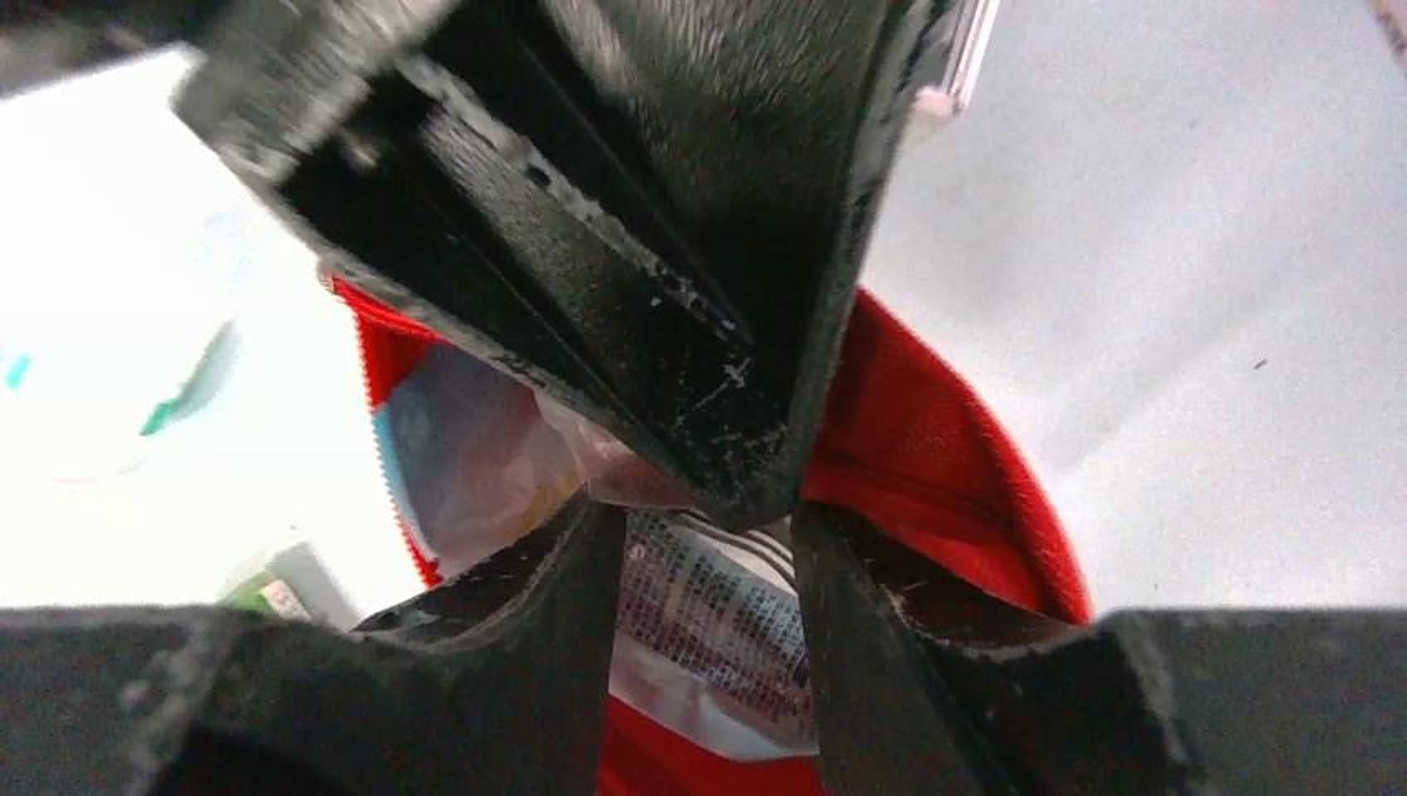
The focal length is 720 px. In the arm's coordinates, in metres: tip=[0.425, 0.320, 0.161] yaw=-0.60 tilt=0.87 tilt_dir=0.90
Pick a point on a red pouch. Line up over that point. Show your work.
Red pouch: at (916, 460)
Going straight down, the gripper lands at: (706, 482)
Error right in the picture ≈ 0.025 m
Error up in the picture ≈ 0.010 m
Picture right, in the arm's axes = (cos(yaw), sin(yaw)) = (cos(-0.60), sin(-0.60)) = (0.825, -0.565)
Picture up, in the arm's axes = (-sin(yaw), cos(yaw)) = (0.565, 0.825)
Move = error right × picture right + error up × picture up = 0.025 × (0.825, -0.565) + 0.010 × (0.565, 0.825) = (0.026, -0.006) m
Target = tip + move = (0.425, 0.320) + (0.026, -0.006) = (0.451, 0.314) m
Distance to move = √(0.026² + (-0.006)²) = 0.027 m
Already lined up (within 0.02 m)? 0.027 ≥ 0.02, so no
